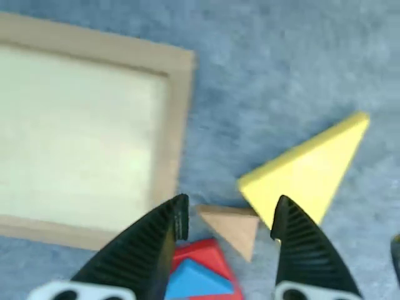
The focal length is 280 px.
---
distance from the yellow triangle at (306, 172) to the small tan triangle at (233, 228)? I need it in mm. 50
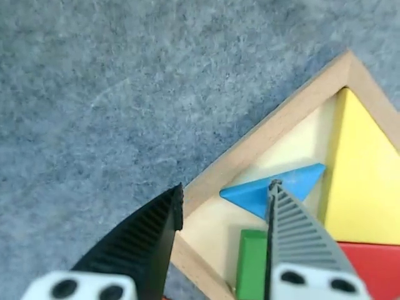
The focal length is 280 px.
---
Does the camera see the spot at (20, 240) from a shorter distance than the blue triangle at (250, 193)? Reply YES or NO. NO.
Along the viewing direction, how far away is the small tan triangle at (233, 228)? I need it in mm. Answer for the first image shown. 157
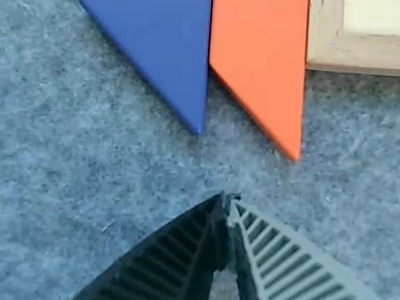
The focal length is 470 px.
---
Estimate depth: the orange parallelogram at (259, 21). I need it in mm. 120
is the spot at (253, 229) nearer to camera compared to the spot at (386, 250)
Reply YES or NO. YES.
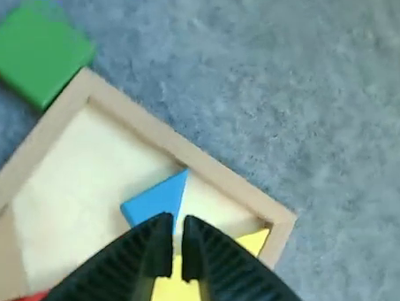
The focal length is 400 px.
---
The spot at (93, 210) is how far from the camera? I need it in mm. 167
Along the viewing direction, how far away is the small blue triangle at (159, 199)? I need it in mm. 169
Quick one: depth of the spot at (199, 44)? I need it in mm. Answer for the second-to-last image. 120
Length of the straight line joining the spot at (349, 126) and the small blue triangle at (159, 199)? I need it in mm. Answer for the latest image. 120
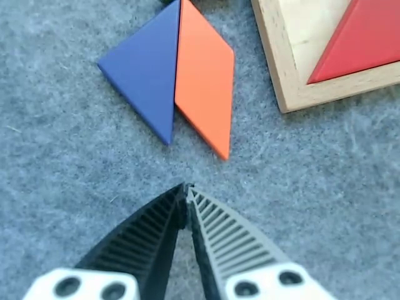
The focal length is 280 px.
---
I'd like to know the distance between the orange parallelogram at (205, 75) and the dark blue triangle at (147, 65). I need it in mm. 25
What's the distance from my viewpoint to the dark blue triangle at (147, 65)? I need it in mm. 120
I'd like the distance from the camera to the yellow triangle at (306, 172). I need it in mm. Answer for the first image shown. 140
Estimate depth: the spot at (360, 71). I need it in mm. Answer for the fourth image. 233
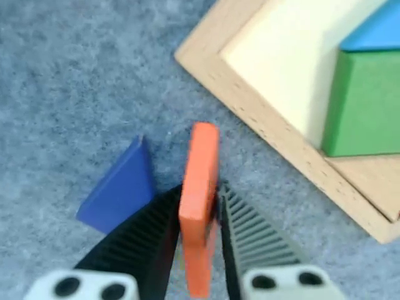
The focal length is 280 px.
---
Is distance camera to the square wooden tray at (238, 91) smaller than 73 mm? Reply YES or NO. NO.
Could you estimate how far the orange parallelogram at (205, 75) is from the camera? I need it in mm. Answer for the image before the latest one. 122
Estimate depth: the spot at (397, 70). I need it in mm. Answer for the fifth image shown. 128
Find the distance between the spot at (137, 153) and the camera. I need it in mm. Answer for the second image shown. 133
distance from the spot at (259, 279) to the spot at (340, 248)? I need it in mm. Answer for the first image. 55
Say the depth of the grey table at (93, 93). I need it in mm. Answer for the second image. 127
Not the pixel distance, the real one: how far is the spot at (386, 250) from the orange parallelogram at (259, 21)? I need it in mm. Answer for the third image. 71
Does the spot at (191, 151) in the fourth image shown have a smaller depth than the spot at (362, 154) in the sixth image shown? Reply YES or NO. NO.
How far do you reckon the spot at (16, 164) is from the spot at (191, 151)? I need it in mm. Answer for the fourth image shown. 72
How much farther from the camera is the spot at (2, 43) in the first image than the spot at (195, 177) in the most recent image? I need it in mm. 21
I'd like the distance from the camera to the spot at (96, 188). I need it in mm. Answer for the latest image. 114
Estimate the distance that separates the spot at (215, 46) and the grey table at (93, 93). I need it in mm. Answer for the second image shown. 58
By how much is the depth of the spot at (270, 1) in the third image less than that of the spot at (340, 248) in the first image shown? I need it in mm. 53
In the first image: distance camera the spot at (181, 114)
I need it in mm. 125
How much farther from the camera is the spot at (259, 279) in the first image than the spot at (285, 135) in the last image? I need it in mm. 87
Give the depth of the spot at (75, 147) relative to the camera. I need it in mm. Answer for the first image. 142
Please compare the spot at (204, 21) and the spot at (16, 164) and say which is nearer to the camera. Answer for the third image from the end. spot at (16, 164)
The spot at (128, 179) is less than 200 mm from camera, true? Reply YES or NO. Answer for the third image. YES.
